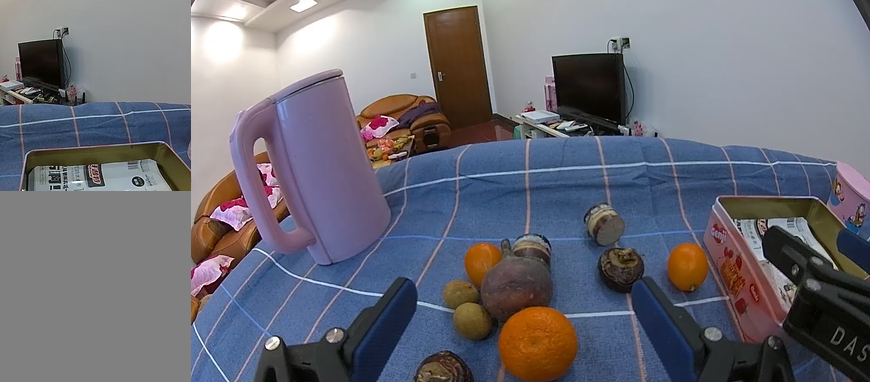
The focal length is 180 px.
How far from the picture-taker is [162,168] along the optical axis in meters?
0.25

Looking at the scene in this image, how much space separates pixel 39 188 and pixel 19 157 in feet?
0.24

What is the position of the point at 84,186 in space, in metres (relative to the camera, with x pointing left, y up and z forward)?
(0.009, -0.115, 0.208)

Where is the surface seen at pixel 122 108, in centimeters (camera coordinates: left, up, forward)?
(-5.2, -2.3, 33.5)

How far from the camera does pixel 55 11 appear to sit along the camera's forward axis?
5.344 feet

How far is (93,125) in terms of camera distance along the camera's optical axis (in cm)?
29.8

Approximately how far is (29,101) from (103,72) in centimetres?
69.7

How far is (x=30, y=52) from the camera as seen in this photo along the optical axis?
1789 millimetres

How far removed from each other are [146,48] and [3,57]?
8.344 feet

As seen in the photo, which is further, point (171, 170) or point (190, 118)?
point (190, 118)

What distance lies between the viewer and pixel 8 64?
8.823 feet

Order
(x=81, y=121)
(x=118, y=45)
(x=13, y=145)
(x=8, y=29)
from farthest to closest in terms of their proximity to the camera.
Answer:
(x=8, y=29), (x=118, y=45), (x=81, y=121), (x=13, y=145)

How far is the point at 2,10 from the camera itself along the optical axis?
245.8cm

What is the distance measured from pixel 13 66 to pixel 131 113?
104.33 inches

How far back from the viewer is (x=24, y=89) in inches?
72.58

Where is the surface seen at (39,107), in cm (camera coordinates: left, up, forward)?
(9.9, -2.0, 30.5)

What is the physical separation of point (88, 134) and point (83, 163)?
2.49 inches

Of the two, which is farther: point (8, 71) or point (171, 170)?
point (8, 71)

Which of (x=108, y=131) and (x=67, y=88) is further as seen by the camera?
(x=67, y=88)

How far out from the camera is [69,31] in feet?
5.13

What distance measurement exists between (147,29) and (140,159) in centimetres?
100.9

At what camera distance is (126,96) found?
50.87 inches

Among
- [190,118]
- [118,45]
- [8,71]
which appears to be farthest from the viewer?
[8,71]
